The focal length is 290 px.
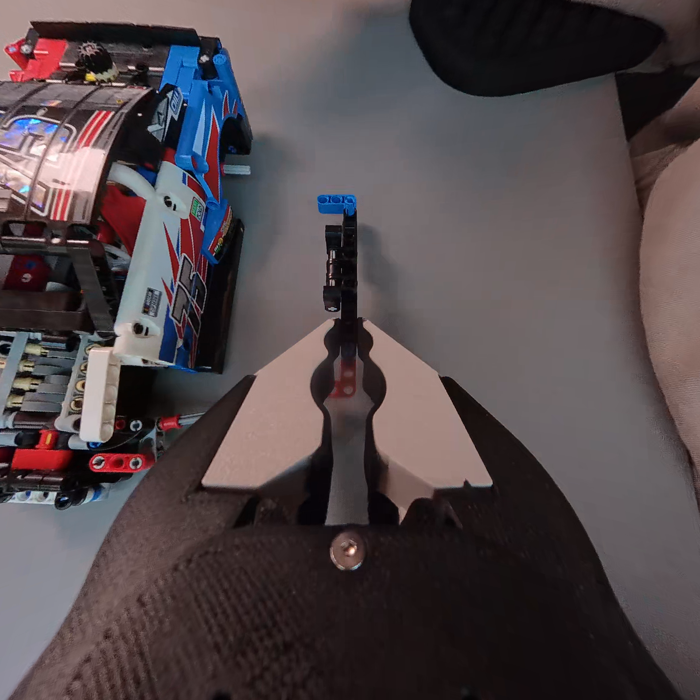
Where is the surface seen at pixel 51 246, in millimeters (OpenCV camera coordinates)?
(-110, -38, 108)

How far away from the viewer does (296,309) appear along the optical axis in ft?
0.577

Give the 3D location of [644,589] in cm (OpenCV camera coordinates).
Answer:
(14.2, 11.6, 14.2)

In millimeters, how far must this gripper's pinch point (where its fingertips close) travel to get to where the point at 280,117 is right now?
170

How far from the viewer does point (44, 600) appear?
0.454ft

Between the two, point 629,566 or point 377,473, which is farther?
point 629,566

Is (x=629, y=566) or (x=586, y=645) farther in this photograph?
(x=629, y=566)

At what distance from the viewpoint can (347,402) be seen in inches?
6.41

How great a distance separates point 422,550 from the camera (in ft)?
0.165

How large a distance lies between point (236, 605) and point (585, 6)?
37.2cm

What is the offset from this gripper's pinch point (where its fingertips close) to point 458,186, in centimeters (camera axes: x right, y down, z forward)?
(7.3, -9.6, 4.6)

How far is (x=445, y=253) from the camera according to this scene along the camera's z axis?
186 millimetres

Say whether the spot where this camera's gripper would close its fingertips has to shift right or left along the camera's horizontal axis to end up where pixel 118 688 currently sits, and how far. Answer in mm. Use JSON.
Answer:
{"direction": "left", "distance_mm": 29}

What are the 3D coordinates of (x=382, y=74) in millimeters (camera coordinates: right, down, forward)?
(25, -207, 221)

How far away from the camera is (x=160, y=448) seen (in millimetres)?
144

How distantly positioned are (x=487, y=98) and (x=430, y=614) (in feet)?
0.974

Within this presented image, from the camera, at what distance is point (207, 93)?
0.509ft

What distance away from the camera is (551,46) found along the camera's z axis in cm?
20.3

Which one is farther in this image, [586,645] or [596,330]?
[596,330]

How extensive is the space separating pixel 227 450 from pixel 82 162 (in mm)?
129

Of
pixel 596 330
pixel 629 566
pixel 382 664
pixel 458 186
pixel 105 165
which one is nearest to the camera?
pixel 382 664

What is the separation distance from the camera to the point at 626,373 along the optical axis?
0.168 m

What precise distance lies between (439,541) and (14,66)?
1.302ft

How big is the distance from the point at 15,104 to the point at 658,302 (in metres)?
0.319

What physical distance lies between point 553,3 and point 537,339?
0.244 meters

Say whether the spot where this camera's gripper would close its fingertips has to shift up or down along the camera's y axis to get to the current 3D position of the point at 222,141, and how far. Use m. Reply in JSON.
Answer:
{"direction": "up", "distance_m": 0.119}

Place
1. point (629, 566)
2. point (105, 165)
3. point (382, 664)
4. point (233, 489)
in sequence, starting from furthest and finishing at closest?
1. point (629, 566)
2. point (105, 165)
3. point (233, 489)
4. point (382, 664)
